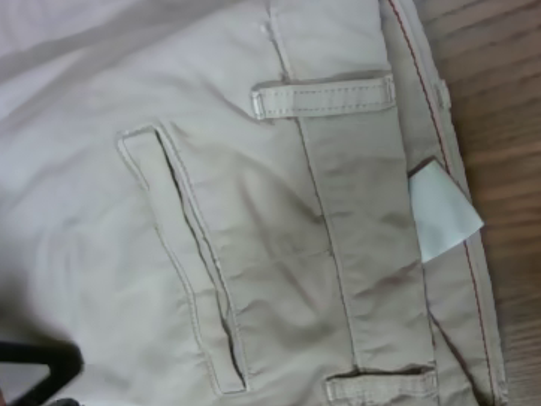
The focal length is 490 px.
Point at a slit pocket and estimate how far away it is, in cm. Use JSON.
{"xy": [193, 287], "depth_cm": 25.2}
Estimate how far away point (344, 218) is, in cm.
22.8
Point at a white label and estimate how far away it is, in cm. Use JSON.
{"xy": [446, 208], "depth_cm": 22.0}
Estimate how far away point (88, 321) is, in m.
0.266
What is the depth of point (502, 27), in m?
0.199
